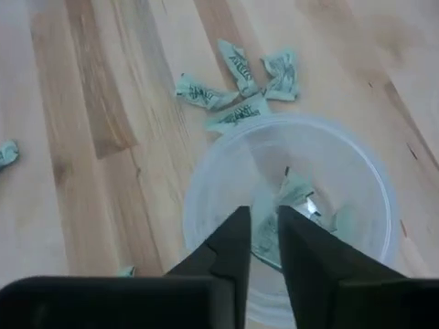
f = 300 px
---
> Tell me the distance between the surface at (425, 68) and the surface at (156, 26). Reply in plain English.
The distance is about 25cm.
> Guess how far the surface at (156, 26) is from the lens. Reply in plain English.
30cm from the camera.
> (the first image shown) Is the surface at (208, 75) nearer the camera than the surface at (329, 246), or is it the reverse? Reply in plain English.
The surface at (329, 246), it seems.
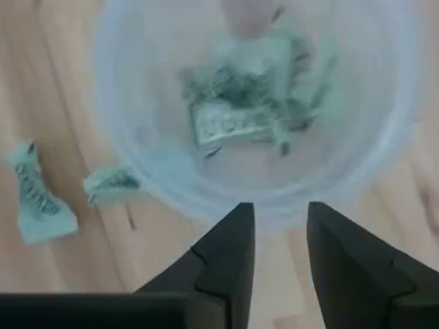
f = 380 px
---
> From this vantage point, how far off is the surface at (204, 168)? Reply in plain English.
About 21cm.
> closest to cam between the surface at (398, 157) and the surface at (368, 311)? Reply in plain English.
It's the surface at (368, 311).
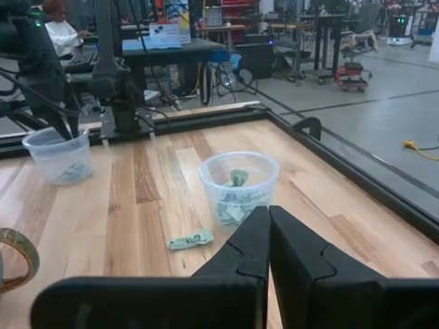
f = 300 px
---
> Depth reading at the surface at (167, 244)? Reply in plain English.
Depth: 40cm.
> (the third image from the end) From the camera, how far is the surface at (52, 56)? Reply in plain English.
It's about 31cm away.
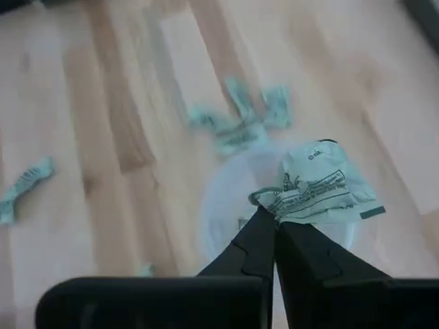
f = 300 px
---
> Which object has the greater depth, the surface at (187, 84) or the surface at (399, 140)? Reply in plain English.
The surface at (187, 84) is the more distant one.
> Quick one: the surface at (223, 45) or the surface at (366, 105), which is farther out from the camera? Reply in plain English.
It would be the surface at (223, 45).
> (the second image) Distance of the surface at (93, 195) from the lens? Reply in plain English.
21cm.
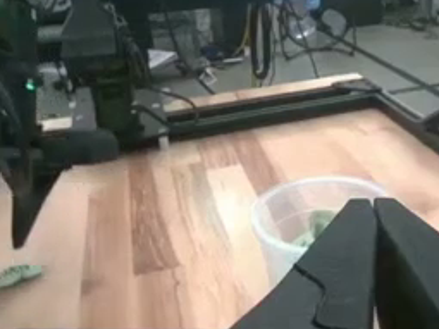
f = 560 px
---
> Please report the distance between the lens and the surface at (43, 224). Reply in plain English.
It's roughly 62cm from the lens.
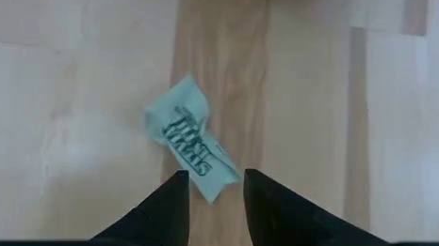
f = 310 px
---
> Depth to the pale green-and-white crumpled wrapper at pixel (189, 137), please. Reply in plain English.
Maybe 14cm.
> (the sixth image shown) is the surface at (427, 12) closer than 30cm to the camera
Yes.
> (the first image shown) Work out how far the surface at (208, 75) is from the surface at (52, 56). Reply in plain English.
Close to 17cm.
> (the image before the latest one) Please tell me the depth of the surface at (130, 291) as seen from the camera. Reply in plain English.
49cm, roughly.
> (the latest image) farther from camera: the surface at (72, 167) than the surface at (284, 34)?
No.
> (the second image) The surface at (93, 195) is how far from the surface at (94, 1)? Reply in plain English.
Straight line: 11cm.
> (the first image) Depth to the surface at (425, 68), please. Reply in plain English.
23cm from the camera.
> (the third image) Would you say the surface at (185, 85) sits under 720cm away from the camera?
Yes.
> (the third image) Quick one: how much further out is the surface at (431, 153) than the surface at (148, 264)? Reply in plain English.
Something like 202cm.
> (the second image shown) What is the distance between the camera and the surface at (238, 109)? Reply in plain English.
Around 20cm.
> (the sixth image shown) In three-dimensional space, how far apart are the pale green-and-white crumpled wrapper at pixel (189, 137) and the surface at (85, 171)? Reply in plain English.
5cm or so.
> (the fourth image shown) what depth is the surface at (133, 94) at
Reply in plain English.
I'd say 35cm.
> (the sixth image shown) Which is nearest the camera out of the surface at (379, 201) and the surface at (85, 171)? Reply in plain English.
The surface at (85, 171) is nearer the lens.
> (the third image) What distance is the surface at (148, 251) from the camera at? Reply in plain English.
I'd say 39cm.
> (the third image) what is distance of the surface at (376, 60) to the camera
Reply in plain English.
Estimated at 495cm.
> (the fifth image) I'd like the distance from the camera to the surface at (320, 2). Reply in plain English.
423cm from the camera.
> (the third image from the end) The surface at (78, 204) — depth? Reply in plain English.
32cm, roughly.
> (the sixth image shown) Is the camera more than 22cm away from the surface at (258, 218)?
No.
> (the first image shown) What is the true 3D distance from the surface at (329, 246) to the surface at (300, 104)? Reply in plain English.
approx 19cm
